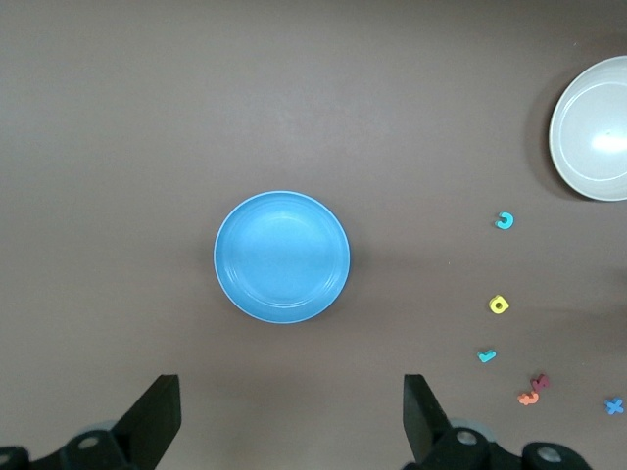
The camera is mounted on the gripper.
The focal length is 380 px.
(1) what depth is pixel x=221, y=298 at
Answer in inches.
Solution: 23.1 inches.
(2) What's the camera depth reading for pixel x=168, y=68? Answer in inches.
Solution: 21.0 inches.
(3) Estimate how far from the lens pixel x=428, y=452 is. Answer in inches.
Solution: 4.2 inches.
(4) Could you work out the distance between pixel x=221, y=298 and pixel x=394, y=303? Answer in inches.
Solution: 10.5 inches.
(5) Along the viewing direction, how far away is pixel x=391, y=188? Answer in inches.
Solution: 22.2 inches.
